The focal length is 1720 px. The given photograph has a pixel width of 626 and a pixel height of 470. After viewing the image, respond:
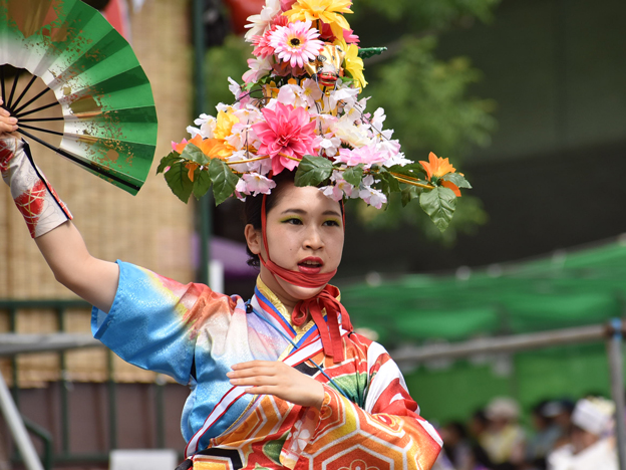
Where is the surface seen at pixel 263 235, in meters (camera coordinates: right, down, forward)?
(-0.14, 0.00, 4.82)

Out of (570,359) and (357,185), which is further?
(570,359)

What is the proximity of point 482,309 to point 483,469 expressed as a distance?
318 centimetres

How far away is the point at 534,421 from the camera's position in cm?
1830

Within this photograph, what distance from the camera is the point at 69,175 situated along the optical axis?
11894 mm

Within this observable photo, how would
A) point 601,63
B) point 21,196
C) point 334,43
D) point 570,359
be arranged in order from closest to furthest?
point 21,196 → point 334,43 → point 570,359 → point 601,63

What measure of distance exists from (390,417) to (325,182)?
2.31ft

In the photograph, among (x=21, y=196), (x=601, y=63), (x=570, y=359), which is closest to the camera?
(x=21, y=196)

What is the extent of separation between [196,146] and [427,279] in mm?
15565

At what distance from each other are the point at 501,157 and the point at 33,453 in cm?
2388

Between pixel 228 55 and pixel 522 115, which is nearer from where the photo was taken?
pixel 228 55

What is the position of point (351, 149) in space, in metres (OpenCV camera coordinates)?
(0.11, -0.24, 4.80)

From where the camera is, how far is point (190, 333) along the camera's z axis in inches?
181

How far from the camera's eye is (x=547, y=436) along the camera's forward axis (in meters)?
17.5

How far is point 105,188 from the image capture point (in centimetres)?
1233

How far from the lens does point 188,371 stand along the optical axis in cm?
460

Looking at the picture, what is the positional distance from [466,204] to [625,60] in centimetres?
694

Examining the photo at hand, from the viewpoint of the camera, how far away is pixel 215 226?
21.8 m

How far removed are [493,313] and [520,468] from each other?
3173 millimetres

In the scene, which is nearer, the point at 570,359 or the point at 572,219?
the point at 570,359

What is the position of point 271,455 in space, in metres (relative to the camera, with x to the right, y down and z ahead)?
(-0.11, 0.57, 4.47)

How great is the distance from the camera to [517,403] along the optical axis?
67.0 ft

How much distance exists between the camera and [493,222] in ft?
104
